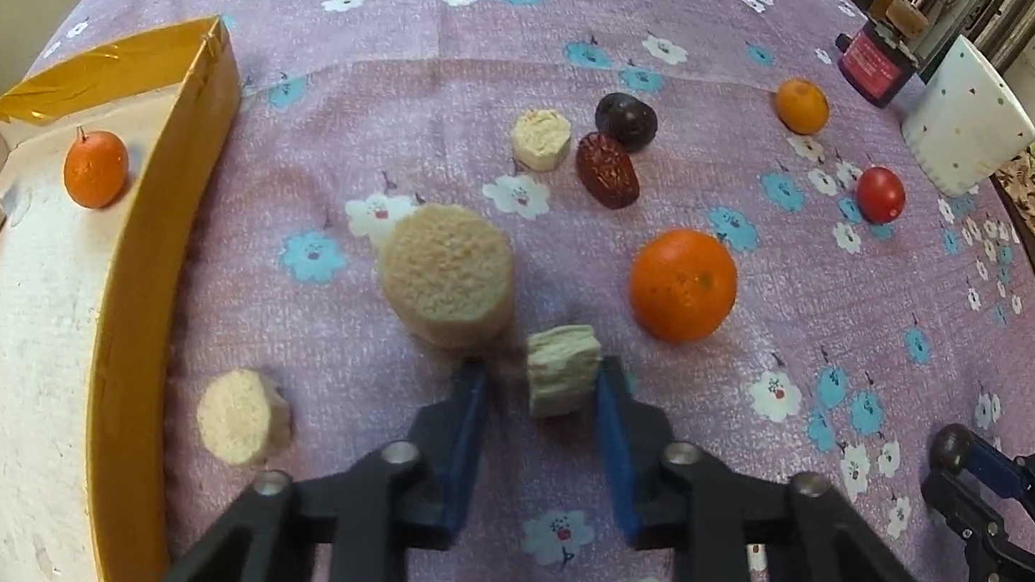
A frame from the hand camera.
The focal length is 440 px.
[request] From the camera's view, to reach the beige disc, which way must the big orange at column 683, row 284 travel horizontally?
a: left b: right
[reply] a
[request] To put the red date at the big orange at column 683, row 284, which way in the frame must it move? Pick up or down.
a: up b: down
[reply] b
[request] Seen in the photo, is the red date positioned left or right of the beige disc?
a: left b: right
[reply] b
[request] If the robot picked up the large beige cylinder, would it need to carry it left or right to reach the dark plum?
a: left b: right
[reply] b
